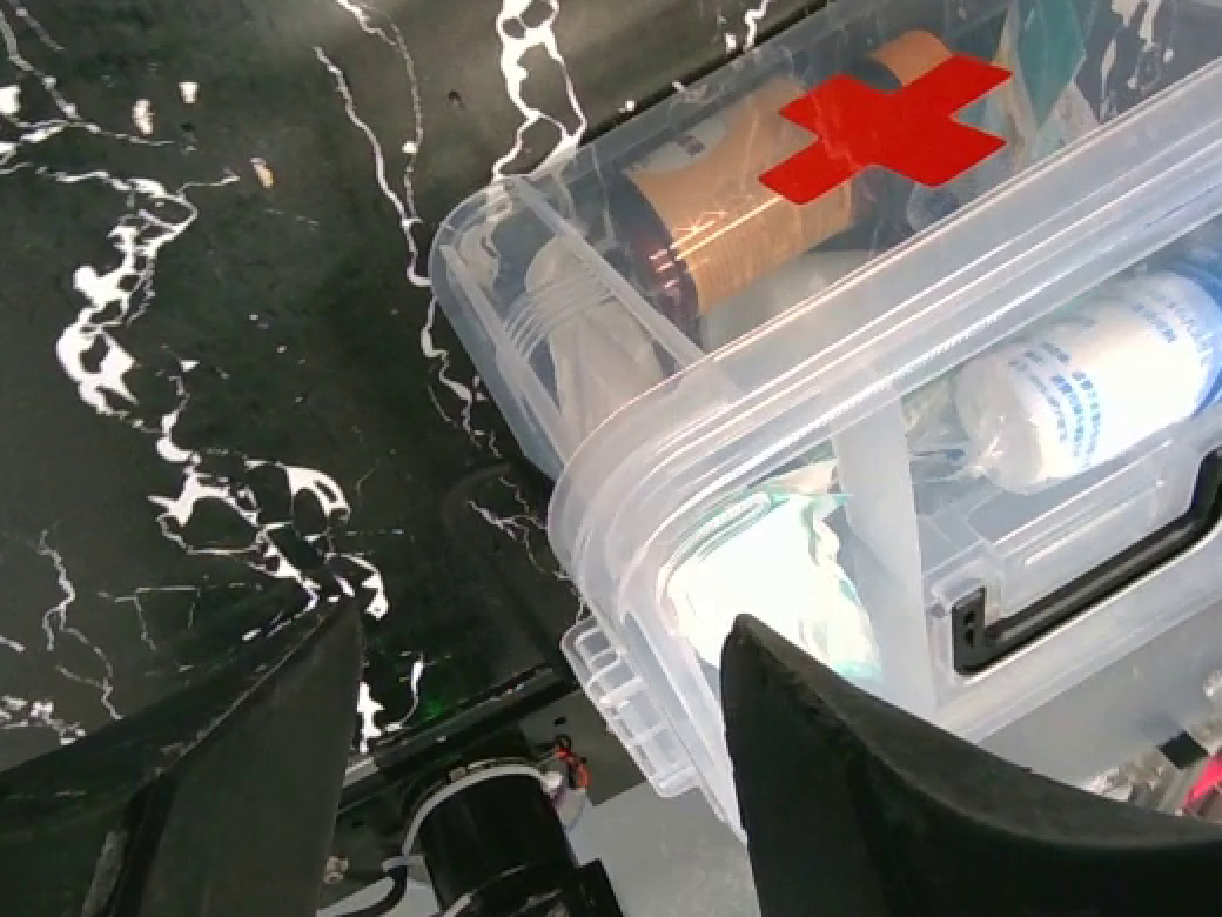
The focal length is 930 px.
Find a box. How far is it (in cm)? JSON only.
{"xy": [901, 349], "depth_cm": 15.7}
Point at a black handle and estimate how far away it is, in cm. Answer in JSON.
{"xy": [978, 643], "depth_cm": 22.5}
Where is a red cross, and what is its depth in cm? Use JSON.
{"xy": [905, 132], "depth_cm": 20.2}
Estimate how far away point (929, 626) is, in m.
0.21
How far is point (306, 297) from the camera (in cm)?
24.9
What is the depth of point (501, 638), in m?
0.37
